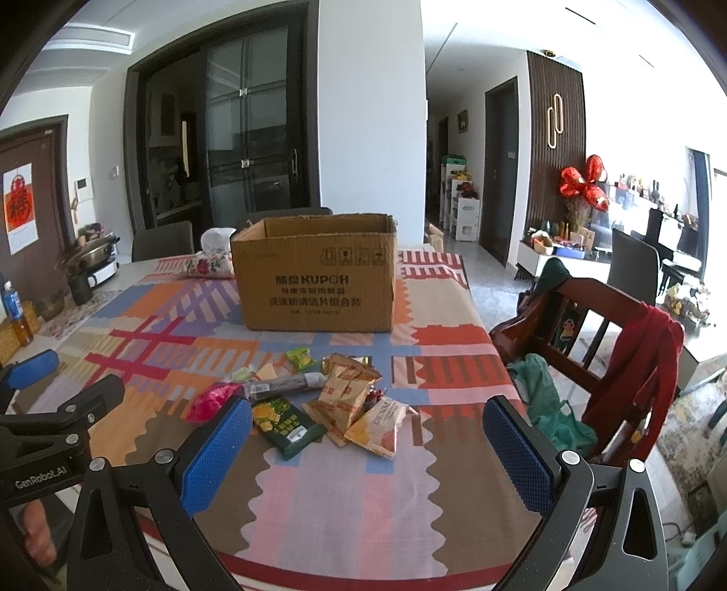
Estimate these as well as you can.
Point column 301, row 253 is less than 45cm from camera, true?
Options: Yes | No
Yes
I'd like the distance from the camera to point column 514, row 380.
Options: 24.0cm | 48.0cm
48.0cm
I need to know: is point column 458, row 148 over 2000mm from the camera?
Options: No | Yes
Yes
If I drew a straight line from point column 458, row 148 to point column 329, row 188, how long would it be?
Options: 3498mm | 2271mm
3498mm
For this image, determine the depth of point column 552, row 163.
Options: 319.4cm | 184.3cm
184.3cm
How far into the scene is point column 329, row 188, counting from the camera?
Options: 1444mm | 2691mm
1444mm
